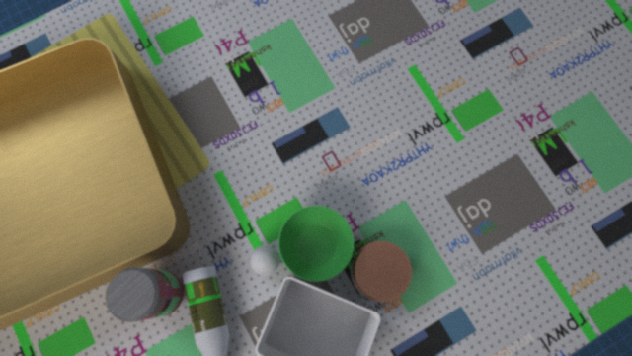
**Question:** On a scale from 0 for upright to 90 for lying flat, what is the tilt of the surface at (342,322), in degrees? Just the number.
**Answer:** 90

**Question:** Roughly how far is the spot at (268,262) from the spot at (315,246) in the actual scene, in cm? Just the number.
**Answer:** 7.9

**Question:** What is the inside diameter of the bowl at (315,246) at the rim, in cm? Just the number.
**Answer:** 10.3

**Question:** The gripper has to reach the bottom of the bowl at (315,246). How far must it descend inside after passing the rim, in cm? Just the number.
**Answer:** 4.3

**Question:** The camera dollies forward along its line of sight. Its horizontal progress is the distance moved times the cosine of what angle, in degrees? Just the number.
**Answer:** 77

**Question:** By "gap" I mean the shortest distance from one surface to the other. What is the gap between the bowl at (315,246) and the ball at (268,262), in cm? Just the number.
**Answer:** 0.8

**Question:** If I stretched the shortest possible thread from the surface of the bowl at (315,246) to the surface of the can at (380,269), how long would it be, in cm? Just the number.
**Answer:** 0.9

